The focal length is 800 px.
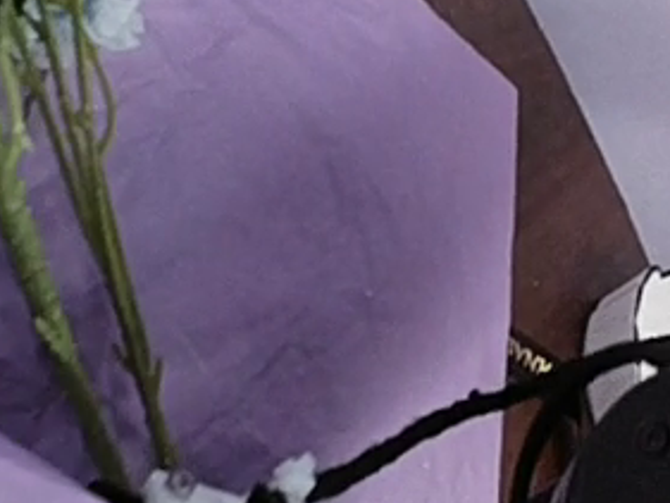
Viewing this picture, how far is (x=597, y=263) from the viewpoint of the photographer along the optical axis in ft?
1.70

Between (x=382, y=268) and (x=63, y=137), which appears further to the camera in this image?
(x=382, y=268)

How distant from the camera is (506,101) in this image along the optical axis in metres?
0.49

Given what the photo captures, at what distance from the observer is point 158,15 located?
313mm

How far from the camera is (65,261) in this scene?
0.25 meters

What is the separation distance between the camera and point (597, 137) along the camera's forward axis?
634mm

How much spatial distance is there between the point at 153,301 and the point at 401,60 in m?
0.21

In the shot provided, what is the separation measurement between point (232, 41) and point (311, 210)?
0.265 ft

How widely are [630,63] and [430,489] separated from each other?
0.41m

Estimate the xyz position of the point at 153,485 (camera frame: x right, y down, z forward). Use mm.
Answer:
(-41, 51, 170)

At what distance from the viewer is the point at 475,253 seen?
0.42 meters

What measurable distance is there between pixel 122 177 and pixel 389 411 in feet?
0.49

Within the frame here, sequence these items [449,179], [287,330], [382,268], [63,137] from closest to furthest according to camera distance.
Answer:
[63,137] < [287,330] < [382,268] < [449,179]

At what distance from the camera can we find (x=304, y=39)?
371mm

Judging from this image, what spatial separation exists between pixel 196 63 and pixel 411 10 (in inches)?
6.68

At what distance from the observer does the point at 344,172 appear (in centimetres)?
36.3

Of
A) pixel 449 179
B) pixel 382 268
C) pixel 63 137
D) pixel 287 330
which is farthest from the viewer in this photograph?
pixel 449 179

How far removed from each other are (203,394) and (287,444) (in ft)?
0.14

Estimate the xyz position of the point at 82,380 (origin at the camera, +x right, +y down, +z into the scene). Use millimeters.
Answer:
(-75, 36, 226)

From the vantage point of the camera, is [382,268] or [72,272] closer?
[72,272]

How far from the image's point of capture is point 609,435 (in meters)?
0.13

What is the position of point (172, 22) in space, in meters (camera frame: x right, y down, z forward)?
(-0.065, -0.095, 0.318)

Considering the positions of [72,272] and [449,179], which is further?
[449,179]
